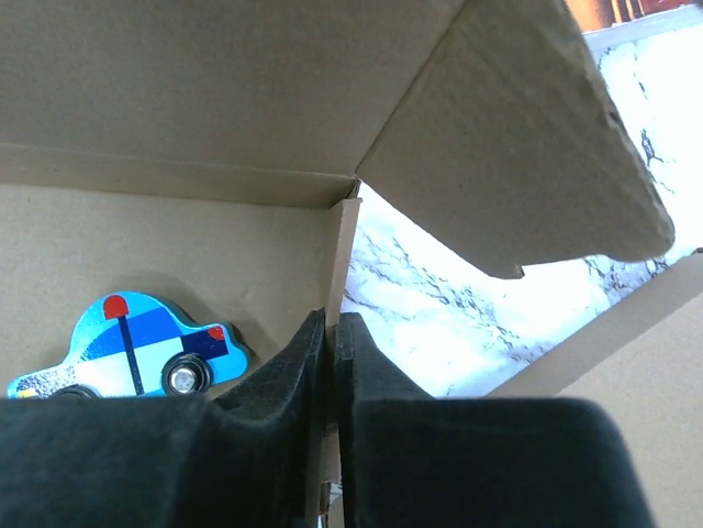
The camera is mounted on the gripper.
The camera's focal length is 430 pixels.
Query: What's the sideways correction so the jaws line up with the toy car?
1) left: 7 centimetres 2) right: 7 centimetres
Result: 1) left: 7 centimetres
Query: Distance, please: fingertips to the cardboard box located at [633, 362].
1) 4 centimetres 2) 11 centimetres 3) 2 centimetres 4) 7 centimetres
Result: 2) 11 centimetres
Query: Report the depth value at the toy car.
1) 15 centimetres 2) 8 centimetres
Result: 1) 15 centimetres
